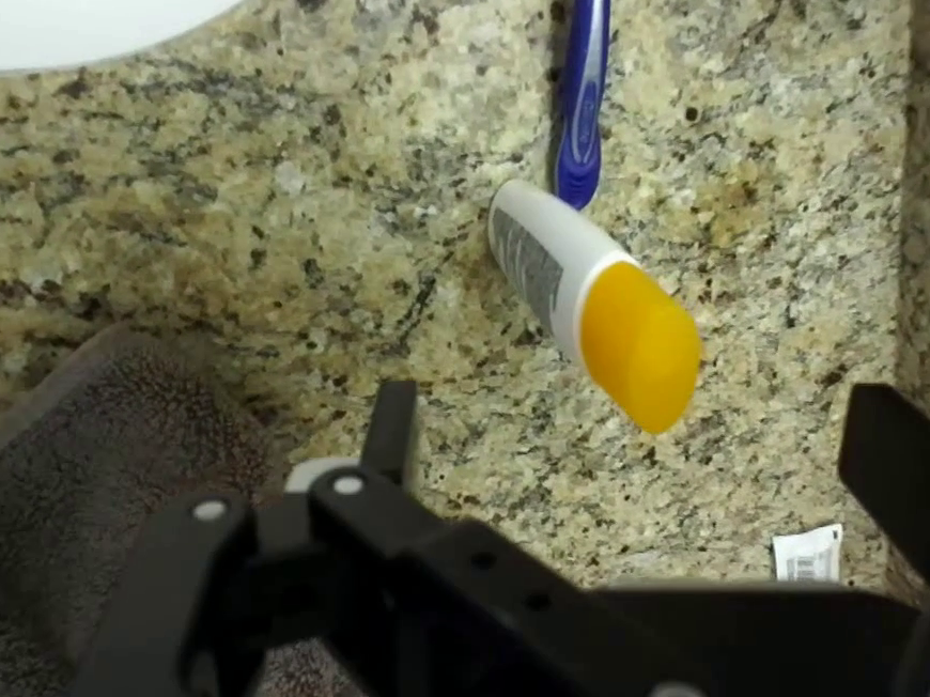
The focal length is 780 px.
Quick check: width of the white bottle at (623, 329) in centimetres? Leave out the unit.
3.2
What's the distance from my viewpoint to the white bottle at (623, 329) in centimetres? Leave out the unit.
19.1
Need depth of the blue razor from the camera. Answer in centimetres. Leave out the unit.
24.5
